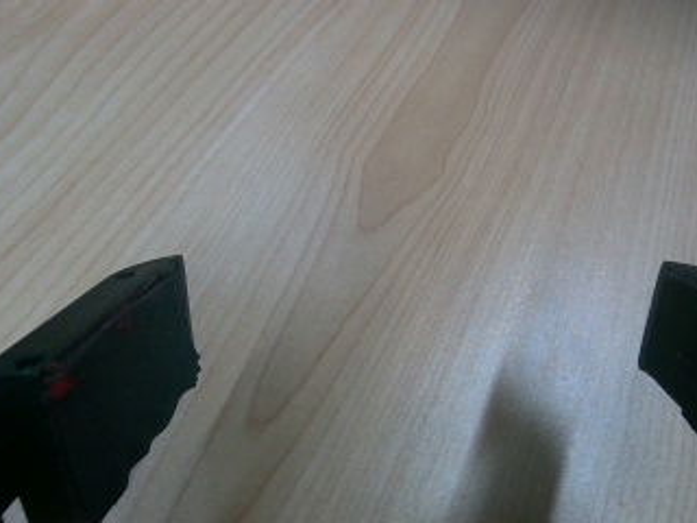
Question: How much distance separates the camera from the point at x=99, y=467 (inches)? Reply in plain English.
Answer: The estimated depth of the point at x=99, y=467 from the camera is 2.5 inches.

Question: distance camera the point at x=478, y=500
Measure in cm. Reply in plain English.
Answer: Measured from the camera, the point at x=478, y=500 is 10.0 centimetres away.

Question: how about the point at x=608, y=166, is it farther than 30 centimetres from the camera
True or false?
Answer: false

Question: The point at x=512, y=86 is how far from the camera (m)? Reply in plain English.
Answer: Relative to the camera, the point at x=512, y=86 sits at a depth of 0.163 metres.

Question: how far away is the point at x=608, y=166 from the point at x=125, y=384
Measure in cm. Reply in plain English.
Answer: In the real scene, the point at x=125, y=384 and the point at x=608, y=166 are separated by 14.8 centimetres, point to point.

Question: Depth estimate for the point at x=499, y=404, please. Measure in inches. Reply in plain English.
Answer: The distance from the camera to the point at x=499, y=404 is 4.3 inches.

